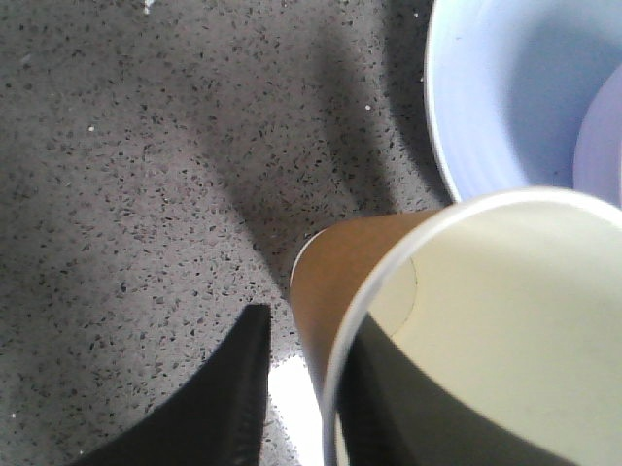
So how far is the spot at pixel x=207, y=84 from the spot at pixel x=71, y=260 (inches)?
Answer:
4 inches.
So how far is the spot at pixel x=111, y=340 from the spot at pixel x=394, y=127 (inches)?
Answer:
6 inches.
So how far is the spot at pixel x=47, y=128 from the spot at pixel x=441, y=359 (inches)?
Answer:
7 inches.
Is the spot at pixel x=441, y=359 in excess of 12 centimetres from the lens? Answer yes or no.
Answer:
Yes.
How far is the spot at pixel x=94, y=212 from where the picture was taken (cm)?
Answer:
20 centimetres.
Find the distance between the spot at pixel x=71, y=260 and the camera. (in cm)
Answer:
20 centimetres.
